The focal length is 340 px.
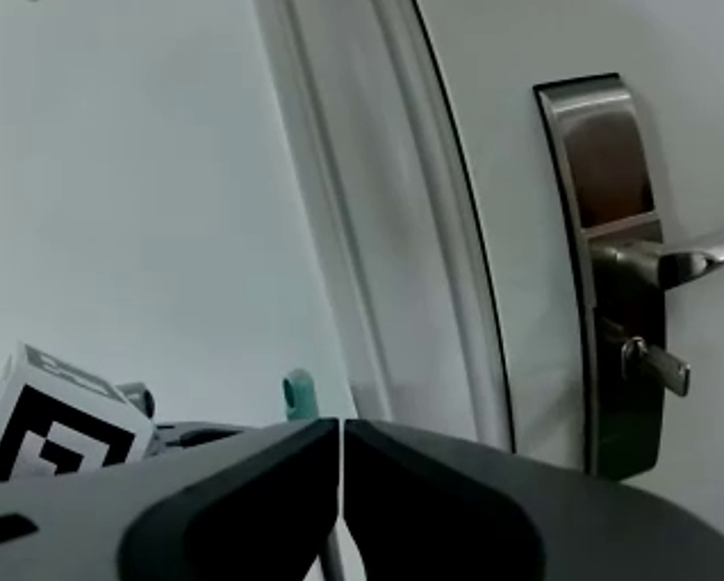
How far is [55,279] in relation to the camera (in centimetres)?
27.4

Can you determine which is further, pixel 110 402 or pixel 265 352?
pixel 265 352

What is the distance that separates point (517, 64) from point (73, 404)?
0.311m

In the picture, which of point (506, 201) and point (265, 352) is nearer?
point (506, 201)

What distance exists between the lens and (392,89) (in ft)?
0.668

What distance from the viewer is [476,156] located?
0.216 m

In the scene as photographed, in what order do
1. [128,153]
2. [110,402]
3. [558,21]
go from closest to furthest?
[110,402]
[558,21]
[128,153]

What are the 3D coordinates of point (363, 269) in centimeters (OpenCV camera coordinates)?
(0.1, -1.3, 22.0)

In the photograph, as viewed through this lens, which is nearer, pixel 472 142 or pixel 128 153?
pixel 472 142

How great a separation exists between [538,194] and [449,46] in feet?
0.397

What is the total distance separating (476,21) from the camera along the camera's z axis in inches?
7.54

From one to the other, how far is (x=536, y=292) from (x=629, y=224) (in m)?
0.084

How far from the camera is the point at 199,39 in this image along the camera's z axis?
0.701 ft

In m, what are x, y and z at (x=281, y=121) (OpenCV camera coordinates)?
(-0.052, -0.106, 0.198)

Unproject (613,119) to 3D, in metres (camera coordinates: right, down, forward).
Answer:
(0.178, -0.113, 0.191)

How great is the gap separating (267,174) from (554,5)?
0.817ft

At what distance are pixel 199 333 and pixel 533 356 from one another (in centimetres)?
26.2

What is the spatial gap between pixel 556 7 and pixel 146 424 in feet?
1.151

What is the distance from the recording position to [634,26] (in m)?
0.176

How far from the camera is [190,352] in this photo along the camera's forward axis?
0.273 metres

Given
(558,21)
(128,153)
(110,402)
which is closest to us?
(110,402)

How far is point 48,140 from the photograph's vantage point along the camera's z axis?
0.244 meters

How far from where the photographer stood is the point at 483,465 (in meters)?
0.072
